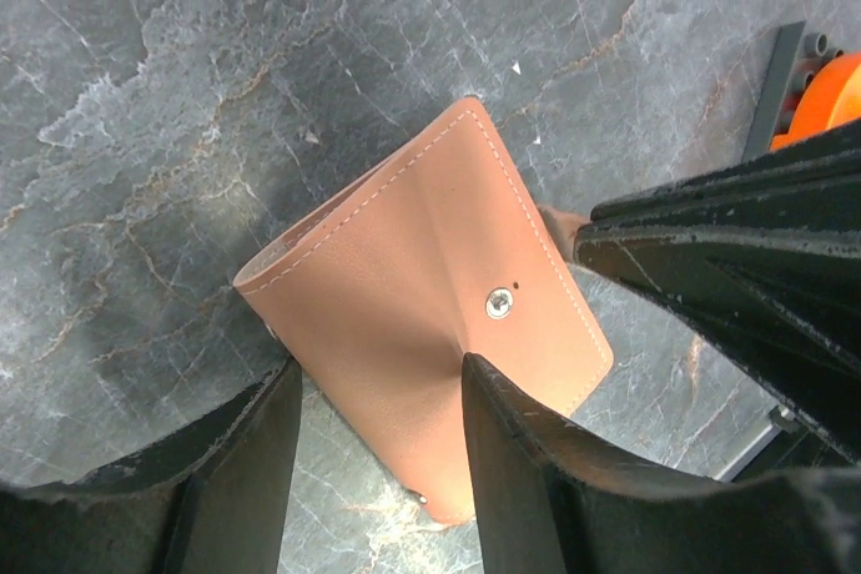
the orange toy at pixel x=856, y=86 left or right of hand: right
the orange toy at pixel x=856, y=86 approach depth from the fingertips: 11.7cm
